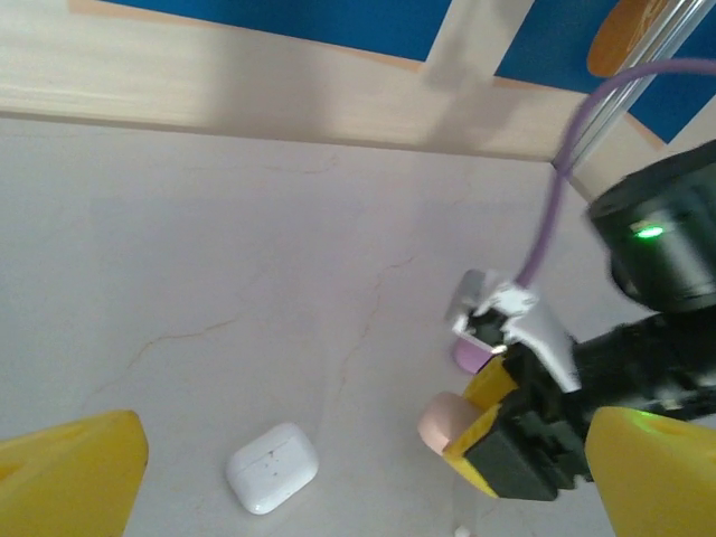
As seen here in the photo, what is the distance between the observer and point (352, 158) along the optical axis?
0.615 meters

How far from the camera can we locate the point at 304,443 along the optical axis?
1.020 ft

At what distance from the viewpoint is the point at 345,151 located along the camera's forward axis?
24.38 inches

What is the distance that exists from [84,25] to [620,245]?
509 mm

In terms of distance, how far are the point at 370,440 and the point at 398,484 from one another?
3.8 cm

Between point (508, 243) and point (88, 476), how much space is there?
585 millimetres

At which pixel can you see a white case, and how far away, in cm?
[271,467], 29.1 cm

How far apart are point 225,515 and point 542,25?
0.696 metres

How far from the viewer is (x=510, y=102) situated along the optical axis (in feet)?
2.331

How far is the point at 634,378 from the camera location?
22.7 cm

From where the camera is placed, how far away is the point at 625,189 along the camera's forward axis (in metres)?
0.219

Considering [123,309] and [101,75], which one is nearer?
[123,309]

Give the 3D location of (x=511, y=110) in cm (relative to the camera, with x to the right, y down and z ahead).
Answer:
(25.3, -25.8, 72.5)

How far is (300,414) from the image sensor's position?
0.344m

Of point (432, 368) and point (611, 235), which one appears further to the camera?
point (432, 368)

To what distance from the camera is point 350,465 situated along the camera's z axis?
32.9 cm

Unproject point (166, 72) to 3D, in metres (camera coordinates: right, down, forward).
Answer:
(-0.217, -0.218, 0.491)

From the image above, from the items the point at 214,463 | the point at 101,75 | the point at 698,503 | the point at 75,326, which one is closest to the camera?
the point at 698,503
